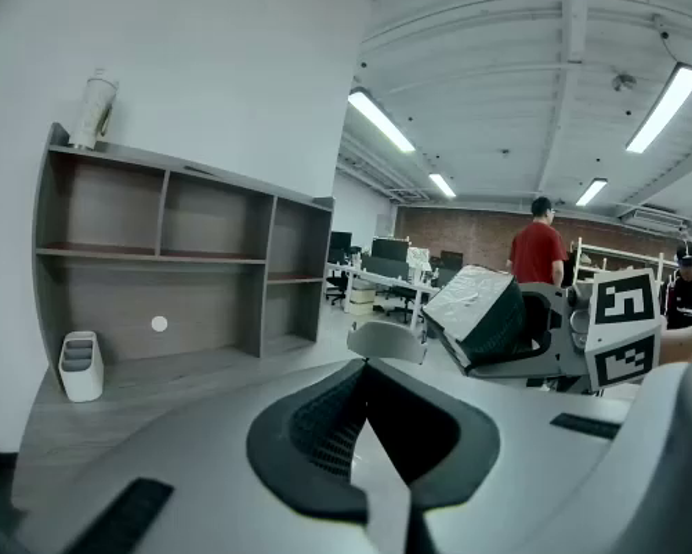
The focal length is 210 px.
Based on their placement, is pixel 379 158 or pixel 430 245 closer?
pixel 379 158

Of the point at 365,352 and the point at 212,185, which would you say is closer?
the point at 212,185

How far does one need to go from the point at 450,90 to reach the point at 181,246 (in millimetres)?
2727

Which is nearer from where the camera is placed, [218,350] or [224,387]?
[224,387]

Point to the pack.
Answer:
(488,312)

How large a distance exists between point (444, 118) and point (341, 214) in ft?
8.415

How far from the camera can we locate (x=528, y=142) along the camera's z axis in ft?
6.465

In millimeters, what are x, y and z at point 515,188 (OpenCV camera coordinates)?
(3640, -1859, 3436)

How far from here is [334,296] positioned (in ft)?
12.538

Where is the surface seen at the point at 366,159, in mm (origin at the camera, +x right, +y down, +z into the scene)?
(366, -2165, 3478)

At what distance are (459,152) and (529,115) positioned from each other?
138.2 cm

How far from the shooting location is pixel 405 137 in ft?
6.799

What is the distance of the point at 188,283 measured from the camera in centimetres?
58.3

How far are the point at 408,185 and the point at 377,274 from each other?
2.625 metres

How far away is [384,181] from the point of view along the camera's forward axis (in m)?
4.382

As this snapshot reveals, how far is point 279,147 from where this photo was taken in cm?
69.5

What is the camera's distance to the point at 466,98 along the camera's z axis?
1639 millimetres

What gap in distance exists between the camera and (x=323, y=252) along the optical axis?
841mm
